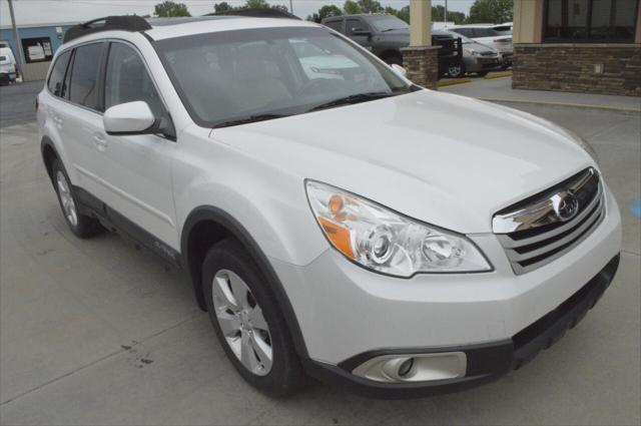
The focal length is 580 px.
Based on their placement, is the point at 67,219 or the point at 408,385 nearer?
the point at 408,385

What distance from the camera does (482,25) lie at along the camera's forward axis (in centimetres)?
1972

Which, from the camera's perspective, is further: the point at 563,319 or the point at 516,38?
the point at 516,38

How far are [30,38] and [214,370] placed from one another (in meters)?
52.7

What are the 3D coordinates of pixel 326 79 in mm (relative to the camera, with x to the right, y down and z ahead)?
(33, -805, 3535)

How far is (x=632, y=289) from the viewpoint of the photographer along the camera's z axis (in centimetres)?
354

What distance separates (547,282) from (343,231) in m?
0.80

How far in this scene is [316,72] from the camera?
11.9ft

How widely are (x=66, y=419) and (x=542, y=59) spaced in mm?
10756

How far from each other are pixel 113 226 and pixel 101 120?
2.36 ft

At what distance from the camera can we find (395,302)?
201 cm

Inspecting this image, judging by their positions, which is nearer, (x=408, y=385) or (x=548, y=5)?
(x=408, y=385)

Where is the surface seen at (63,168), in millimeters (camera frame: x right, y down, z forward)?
(-2104, -361, 4789)

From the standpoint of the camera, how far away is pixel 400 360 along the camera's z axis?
2086mm

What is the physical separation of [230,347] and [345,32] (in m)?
13.6

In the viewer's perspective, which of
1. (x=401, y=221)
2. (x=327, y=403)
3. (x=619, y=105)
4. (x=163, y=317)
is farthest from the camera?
(x=619, y=105)

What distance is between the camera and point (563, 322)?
2.31m

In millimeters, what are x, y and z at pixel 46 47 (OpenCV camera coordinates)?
(-22869, -13797, 48812)

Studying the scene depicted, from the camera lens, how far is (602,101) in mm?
9484

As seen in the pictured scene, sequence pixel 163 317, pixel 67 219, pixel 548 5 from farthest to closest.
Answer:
pixel 548 5
pixel 67 219
pixel 163 317

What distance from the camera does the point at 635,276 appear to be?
3.69 m

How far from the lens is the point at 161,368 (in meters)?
3.11

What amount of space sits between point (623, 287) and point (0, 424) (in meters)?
3.50
